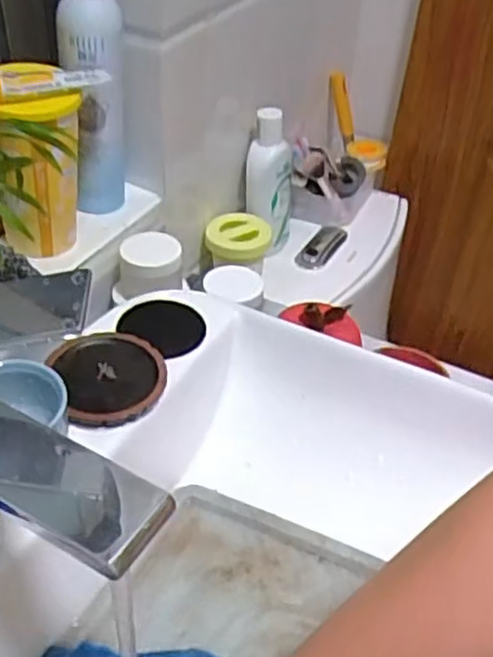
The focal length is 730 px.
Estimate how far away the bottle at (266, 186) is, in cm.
94.1
